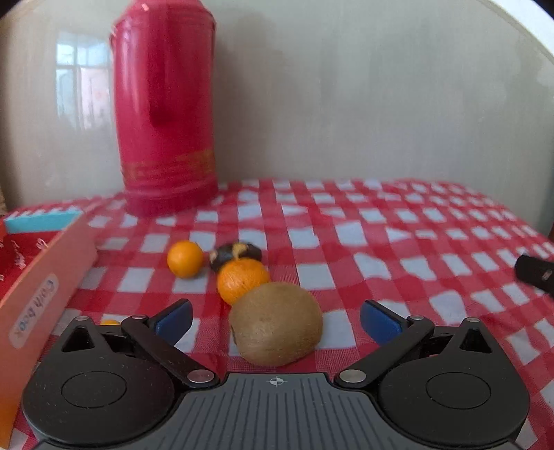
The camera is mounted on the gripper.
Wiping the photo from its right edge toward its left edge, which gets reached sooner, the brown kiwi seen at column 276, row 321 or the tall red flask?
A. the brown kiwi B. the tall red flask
A
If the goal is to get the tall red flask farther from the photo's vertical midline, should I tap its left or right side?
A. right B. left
A
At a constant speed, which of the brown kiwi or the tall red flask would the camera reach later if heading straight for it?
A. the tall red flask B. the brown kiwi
A
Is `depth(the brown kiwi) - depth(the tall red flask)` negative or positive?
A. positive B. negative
B
